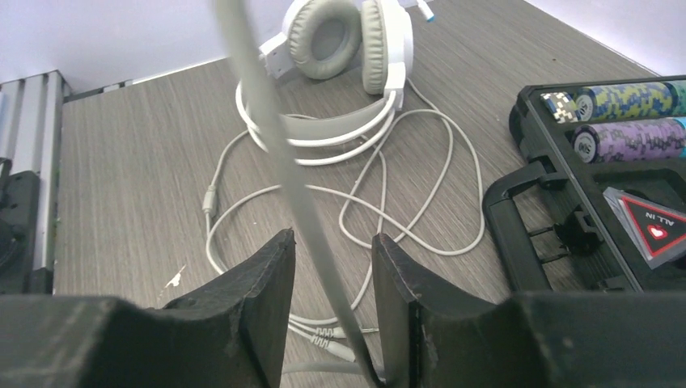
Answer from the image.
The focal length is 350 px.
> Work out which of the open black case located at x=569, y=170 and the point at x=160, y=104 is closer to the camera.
open black case located at x=569, y=170
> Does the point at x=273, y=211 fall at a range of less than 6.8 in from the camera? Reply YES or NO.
NO
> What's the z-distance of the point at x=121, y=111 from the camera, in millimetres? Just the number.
441
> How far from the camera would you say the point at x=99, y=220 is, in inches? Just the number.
13.4
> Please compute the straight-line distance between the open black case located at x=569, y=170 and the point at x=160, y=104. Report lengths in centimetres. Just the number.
45.9
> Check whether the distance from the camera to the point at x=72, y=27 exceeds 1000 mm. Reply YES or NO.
NO
